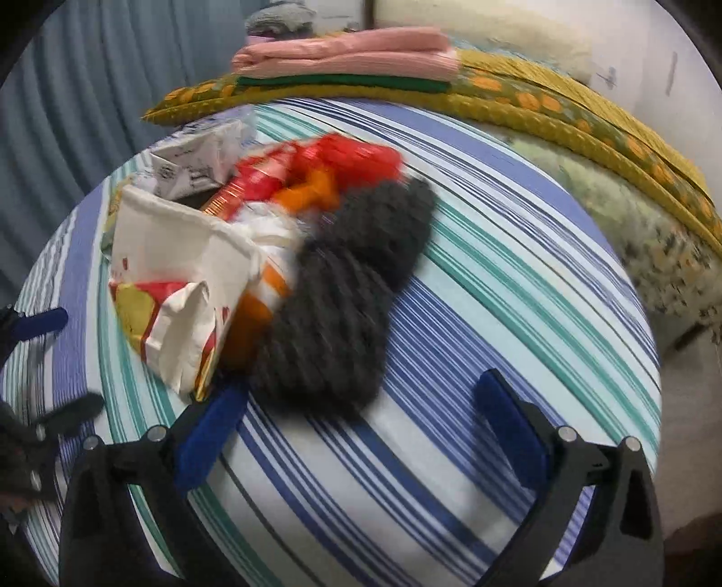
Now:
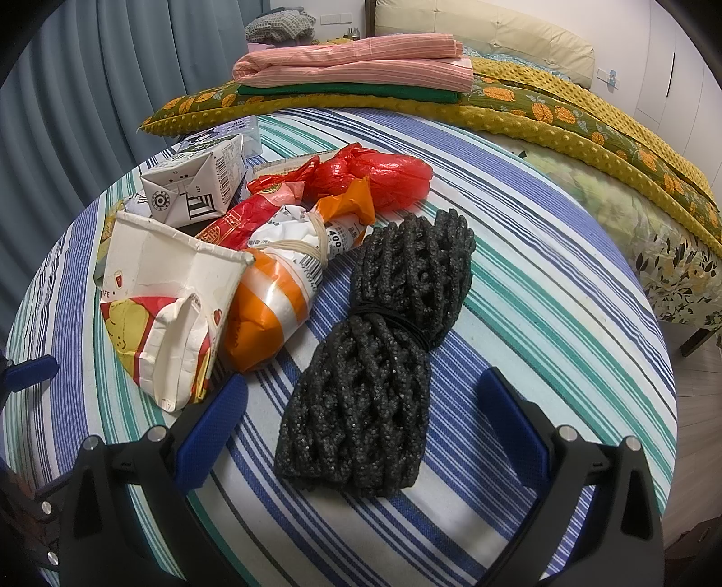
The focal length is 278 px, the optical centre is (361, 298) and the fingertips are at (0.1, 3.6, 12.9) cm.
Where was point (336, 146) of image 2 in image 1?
[326, 131]
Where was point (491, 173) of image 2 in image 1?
[478, 157]
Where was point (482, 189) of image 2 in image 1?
[469, 172]
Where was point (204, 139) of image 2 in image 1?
[204, 125]
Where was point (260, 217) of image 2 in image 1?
[253, 187]
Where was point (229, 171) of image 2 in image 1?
[227, 149]
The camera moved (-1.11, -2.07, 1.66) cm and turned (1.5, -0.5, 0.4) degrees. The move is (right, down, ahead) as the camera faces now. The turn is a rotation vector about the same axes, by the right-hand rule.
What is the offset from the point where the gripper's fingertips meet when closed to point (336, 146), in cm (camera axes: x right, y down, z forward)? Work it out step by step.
In image 1: (326, 131)
Lens distortion: too large to triangulate
Depth by eye ~ 24.2 cm
Right of the camera ~ -2.4 cm
Down from the camera ~ -14.9 cm
From the fingertips = (right, down, depth) - fingertips = (-2.4, -14.9, 24.2) - (0.1, 3.6, 12.9) = (-2.5, -18.5, 11.3) cm
Between the fingers? no
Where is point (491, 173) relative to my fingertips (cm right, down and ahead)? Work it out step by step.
In image 1: (478, 157)
Lens distortion: too large to triangulate
Depth by eye ~ 21.5 cm
Right of the camera ~ 11.9 cm
Down from the camera ~ -11.4 cm
From the fingertips = (right, down, depth) - fingertips = (11.9, -11.4, 21.5) - (0.1, 3.6, 12.9) = (11.8, -15.0, 8.6) cm
Between the fingers? no
